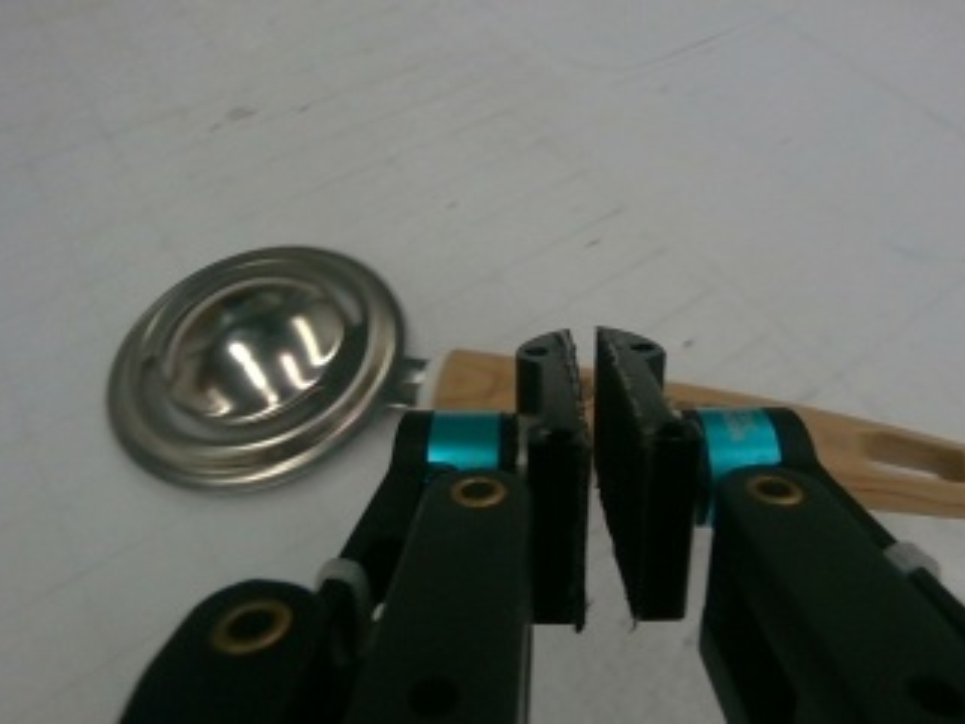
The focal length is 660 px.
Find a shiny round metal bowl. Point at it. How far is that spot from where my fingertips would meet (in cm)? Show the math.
Where the fingertips would meet: at (567, 399), depth ~ 11.2 cm
Shiny round metal bowl: at (260, 354), depth ~ 16.1 cm
Ahead = object depth - fingertip depth = 16.1 - 11.2 = 4.9 cm
Right of the fingertips ~ -7.1 cm
Down from the fingertips ~ -0.8 cm
Total distance = sqrt(ahead**2 + right**2 + down**2) = sqrt(4.9**2 + (-7.1)**2 + (-0.8)**2) = 8.7 cm
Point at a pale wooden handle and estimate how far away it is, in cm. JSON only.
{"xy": [909, 472], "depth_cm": 13.3}
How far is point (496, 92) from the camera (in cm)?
23.5
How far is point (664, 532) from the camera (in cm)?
7.4
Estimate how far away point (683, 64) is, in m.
0.252
